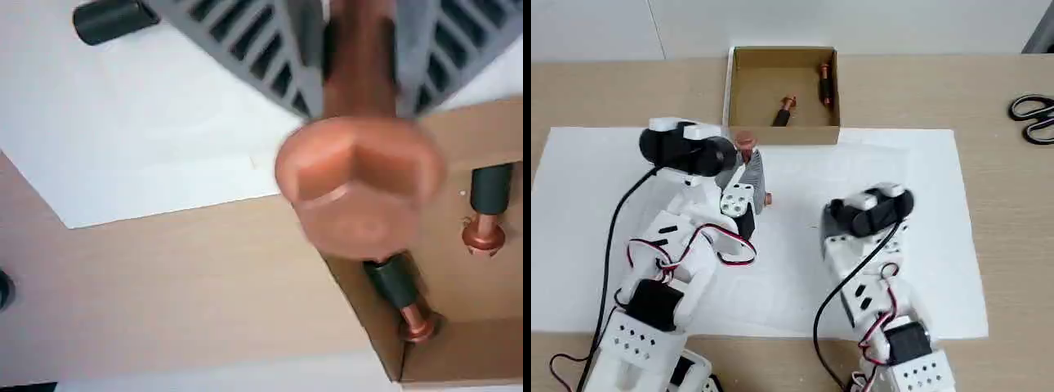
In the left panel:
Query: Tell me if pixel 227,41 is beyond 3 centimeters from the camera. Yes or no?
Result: yes
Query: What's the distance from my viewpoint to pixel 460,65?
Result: roughly 7.9 centimeters
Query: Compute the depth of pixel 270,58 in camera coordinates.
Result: roughly 8.5 centimeters
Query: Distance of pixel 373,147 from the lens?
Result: roughly 7.8 centimeters
